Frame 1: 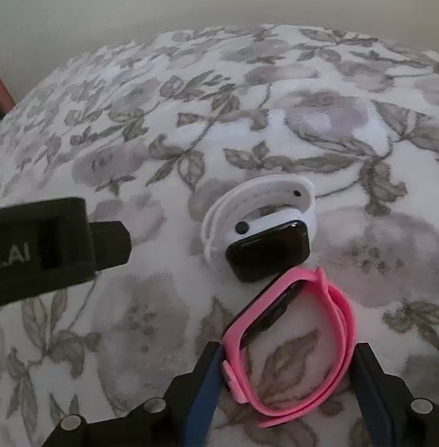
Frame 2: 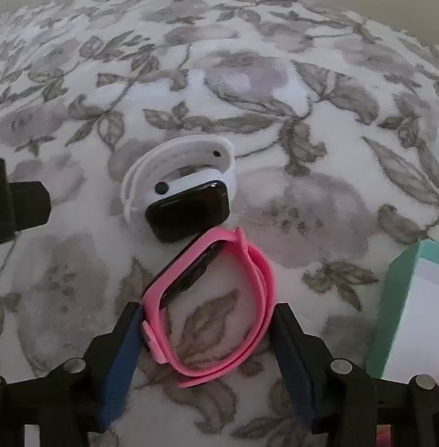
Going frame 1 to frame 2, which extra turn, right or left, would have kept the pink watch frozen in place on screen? left
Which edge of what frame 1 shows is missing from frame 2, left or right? left
